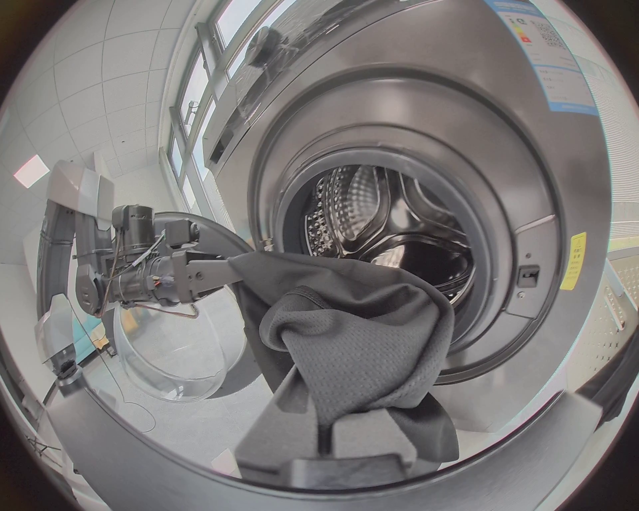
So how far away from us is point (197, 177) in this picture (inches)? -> 80.2
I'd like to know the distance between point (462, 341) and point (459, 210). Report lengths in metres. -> 0.163
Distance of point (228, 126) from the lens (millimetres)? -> 223
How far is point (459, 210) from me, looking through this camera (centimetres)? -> 11.8
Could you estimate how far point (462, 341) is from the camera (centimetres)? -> 16.1
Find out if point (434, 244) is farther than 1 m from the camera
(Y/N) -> N
